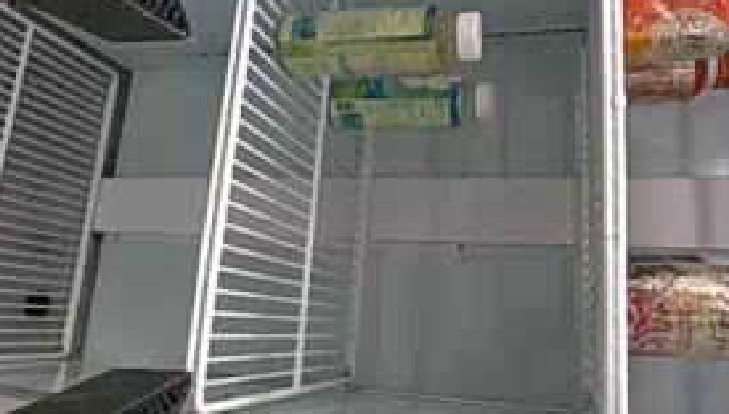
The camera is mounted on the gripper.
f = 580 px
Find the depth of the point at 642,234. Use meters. 0.655 meters
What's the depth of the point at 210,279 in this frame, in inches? 16.8 inches
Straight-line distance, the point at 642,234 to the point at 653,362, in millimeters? 145 millimeters
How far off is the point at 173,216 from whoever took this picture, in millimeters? 876 millimeters
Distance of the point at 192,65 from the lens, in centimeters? 93.4 centimeters
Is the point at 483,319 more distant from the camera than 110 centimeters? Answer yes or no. No
